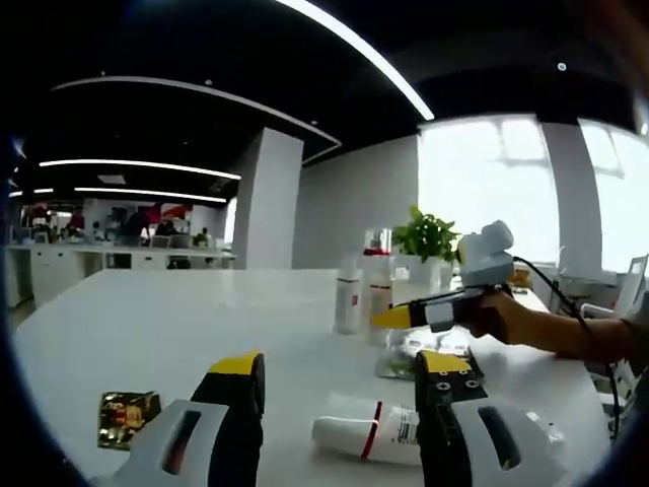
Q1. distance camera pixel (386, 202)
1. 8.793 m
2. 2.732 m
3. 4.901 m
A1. 2

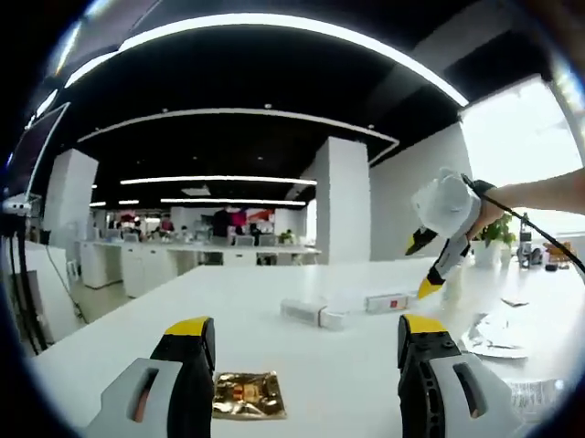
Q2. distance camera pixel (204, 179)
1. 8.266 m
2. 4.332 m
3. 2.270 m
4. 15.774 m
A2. 2

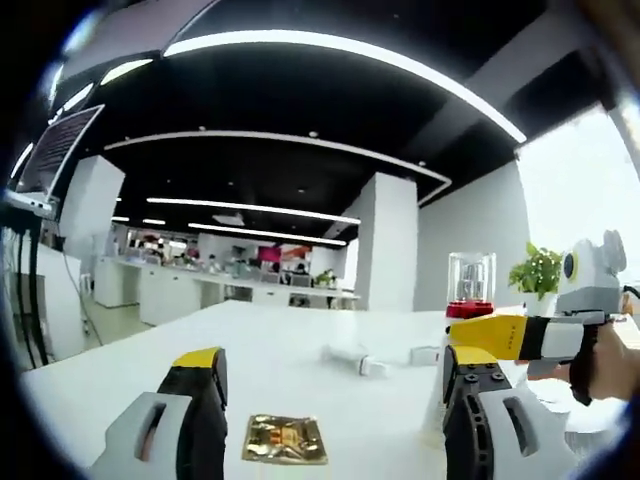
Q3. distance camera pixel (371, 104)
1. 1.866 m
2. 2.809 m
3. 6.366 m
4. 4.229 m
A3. 1

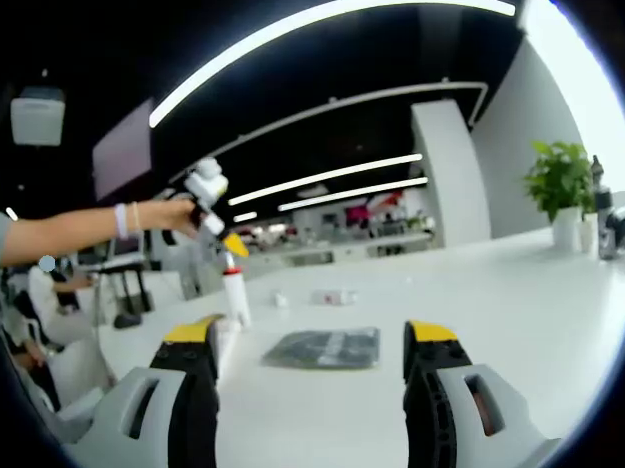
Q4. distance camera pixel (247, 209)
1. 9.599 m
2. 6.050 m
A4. 2

